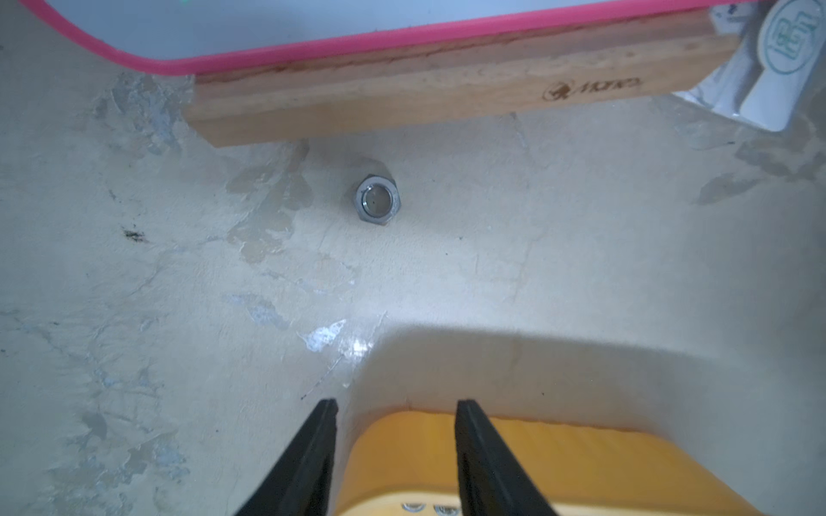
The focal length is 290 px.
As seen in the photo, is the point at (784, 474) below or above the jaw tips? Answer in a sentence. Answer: The point at (784, 474) appears below the jaw tips in the photo.
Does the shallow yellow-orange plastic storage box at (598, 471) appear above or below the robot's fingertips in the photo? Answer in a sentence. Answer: The shallow yellow-orange plastic storage box at (598, 471) appears below the robot's fingertips in the photo.
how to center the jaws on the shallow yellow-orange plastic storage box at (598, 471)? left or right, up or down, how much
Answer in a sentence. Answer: The move is 99 mm right and 70 mm down.
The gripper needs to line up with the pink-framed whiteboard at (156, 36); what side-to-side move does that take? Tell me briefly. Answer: Close to 72 mm left.
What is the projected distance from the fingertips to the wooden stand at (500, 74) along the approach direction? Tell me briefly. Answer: 50 mm along the approach axis.
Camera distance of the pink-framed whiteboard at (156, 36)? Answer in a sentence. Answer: It's about 84 mm away.
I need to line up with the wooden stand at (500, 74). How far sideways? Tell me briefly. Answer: Roughly 33 mm right.
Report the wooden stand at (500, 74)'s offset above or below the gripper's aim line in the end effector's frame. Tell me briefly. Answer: 94 mm up in the wrist view.
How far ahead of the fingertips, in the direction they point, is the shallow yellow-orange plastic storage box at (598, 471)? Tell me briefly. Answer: 20 mm from the fingertips.
